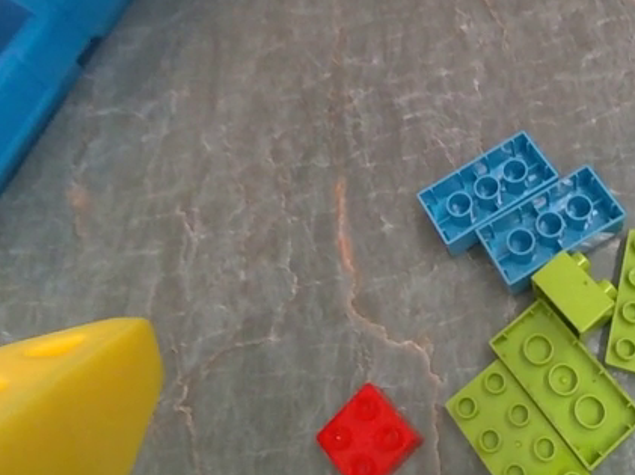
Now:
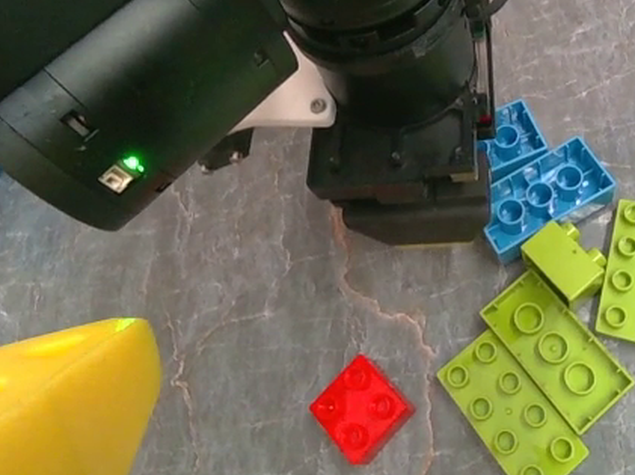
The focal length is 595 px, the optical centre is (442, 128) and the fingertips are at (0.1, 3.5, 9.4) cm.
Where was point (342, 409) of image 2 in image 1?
[349, 440]
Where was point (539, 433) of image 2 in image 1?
[548, 467]
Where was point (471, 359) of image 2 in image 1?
[480, 390]
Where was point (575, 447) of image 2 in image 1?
out of view
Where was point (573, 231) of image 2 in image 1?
[584, 262]
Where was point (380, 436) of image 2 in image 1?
[388, 468]
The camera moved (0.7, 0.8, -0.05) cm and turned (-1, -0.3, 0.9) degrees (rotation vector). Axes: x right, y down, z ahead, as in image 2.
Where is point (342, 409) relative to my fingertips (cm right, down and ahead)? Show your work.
Match in image 1: (349, 440)
Lens distortion: small
Corrected for the turn = (349, 440) rotated by (1, 0.3, -0.9) degrees = (358, 428)
Disparity in y = 428 − 409 = 19 px
Pixels from centre = 428 − 128 = 300 px
Depth = (focal length × move down − pixels from centre × move ahead) / disparity = (595 × 0.8 − 300 × (-0.05)) / 19 = (476 − (-15)) / 19 = 491 / 19 = 25.8 cm
Right of the camera = (x − centre x) × depth / focal length = (342 − 442) × 25.8 / 595 = -4.3 cm
Down from the camera = (y − centre y) × depth / focal length = (409 − 128) × 25.8 / 595 = 12.2 cm
From the fingertips = (right, down, depth) − fingertips = (-4.3, 12.2, 25.8) − (0.1, 3.5, 9.4) = (-4.4, 8.7, 16.4) cm
Between the fingers? no
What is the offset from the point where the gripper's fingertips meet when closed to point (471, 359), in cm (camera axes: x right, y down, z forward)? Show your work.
Match in image 1: (480, 390)
Lens distortion: small
Corrected for the turn = (480, 390) rotated by (1, 0.3, -0.9) degrees = (487, 377)
Disparity in y = 377 − 359 = 18 px
Pixels from centre = 377 − 128 = 249 px
Depth = (focal length × move down − pixels from centre × move ahead) / disparity = (595 × 0.8 − 249 × (-0.05)) / 18 = (476 − (-12.45)) / 18 = 488.45 / 18 = 27.1 cm
Right of the camera = (x − centre x) × depth / focal length = (471 − 442) × 27.1 / 595 = 1.3 cm
Down from the camera = (y − centre y) × depth / focal length = (359 − 128) × 27.1 / 595 = 10.5 cm
From the fingertips = (right, down, depth) − fingertips = (1.3, 10.5, 27.1) − (0.1, 3.5, 9.4) = (1.2, 7.0, 17.7) cm
Between the fingers? no
